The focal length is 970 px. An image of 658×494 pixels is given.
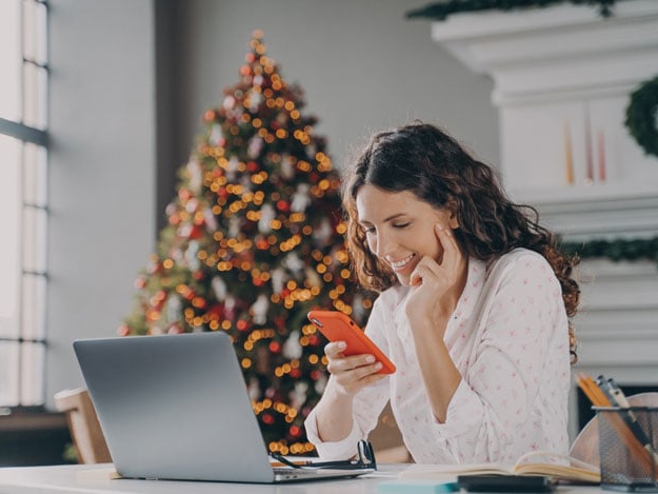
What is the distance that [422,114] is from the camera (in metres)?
4.20

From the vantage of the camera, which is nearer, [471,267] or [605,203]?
[471,267]

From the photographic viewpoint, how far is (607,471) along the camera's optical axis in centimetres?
114

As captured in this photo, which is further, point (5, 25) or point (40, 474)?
point (5, 25)

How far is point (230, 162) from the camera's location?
379 centimetres

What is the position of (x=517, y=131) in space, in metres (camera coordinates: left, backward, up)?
(-0.71, -3.69, 0.44)

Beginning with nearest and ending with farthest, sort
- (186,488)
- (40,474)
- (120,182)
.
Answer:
(186,488)
(40,474)
(120,182)

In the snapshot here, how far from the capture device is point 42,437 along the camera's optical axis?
14.3 feet

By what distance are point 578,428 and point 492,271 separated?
81.9 inches

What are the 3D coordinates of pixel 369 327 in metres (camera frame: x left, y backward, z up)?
(-0.08, -2.02, -0.17)

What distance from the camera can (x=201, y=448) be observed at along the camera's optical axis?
1.31m

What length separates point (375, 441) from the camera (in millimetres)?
2171

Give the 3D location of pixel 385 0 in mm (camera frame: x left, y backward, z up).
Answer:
(-252, -4327, 1094)

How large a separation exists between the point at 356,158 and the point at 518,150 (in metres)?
1.90

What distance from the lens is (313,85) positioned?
4.46 m

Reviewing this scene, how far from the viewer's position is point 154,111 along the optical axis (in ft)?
15.1

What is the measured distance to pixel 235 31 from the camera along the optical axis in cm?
468

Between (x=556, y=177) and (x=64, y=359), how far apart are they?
246 centimetres

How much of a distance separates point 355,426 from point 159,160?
301 centimetres

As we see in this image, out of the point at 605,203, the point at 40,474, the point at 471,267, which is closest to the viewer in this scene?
the point at 40,474

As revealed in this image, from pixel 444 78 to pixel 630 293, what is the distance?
125 cm

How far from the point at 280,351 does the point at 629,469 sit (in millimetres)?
2583

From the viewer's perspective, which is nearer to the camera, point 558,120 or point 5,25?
point 558,120
